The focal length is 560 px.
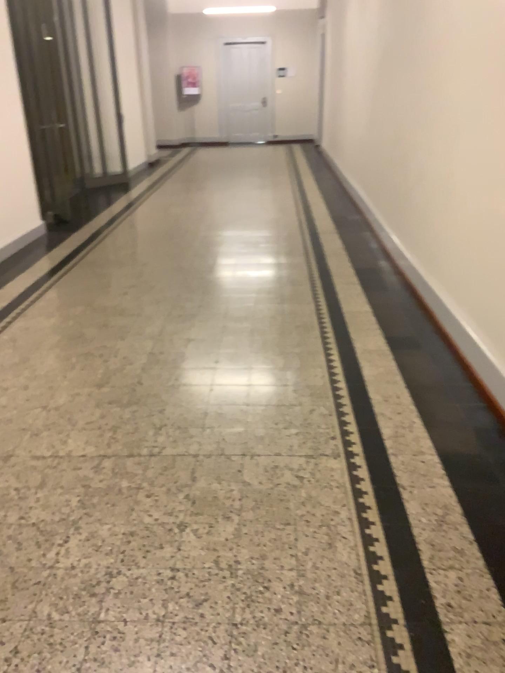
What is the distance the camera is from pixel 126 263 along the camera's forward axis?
4922 millimetres

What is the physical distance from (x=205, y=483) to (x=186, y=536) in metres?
0.28

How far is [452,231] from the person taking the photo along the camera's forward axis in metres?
3.58

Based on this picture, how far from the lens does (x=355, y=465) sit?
2.28 meters

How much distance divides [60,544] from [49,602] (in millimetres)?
232

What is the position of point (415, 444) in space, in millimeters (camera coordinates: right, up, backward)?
(699, -490, -2396)

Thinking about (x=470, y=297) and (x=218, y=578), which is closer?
(x=218, y=578)

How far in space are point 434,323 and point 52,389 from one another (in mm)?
2305

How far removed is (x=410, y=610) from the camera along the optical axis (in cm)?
165

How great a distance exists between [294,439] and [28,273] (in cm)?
315

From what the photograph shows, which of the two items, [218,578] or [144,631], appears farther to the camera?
[218,578]

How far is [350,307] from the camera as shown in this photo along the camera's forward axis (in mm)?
3859

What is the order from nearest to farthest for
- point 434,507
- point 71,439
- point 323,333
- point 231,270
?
point 434,507
point 71,439
point 323,333
point 231,270

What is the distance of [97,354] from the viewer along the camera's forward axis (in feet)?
10.7

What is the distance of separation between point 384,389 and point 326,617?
1.39 meters

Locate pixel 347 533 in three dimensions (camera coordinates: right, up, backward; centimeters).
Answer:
(33, -70, -194)

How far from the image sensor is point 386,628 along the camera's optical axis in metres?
1.60

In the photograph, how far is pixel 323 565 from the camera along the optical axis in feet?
5.95

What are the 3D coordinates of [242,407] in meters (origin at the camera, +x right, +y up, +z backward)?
(-0.05, -0.38, -2.70)

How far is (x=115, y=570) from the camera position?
1.81 meters

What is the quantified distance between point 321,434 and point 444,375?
86 cm

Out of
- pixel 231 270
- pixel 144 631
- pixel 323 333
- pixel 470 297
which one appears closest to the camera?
pixel 144 631

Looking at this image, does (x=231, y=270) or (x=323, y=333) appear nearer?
(x=323, y=333)
